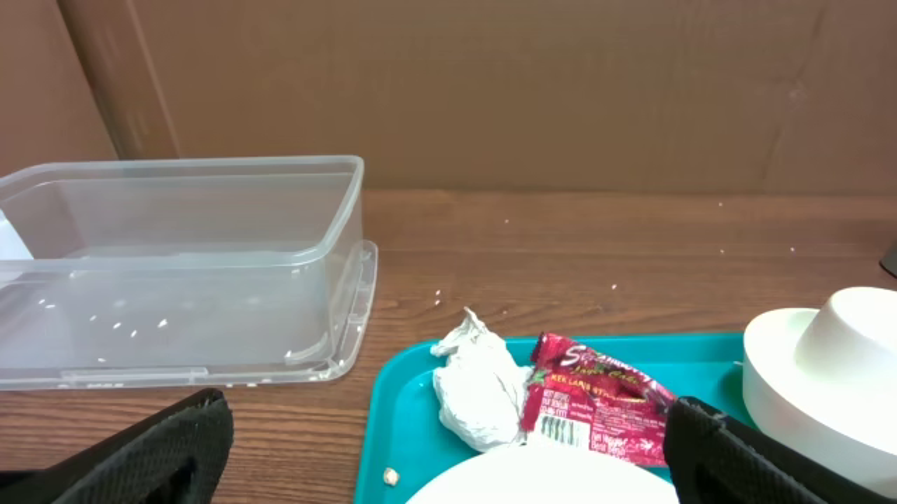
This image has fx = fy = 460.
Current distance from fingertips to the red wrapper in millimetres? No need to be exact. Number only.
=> 197
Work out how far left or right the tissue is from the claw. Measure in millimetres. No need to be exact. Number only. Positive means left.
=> -19
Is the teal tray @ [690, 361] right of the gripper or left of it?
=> right
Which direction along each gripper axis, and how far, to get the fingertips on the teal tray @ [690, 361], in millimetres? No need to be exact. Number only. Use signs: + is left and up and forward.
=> (-174, -142, 189)
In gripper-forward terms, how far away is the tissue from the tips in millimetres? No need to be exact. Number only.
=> 140
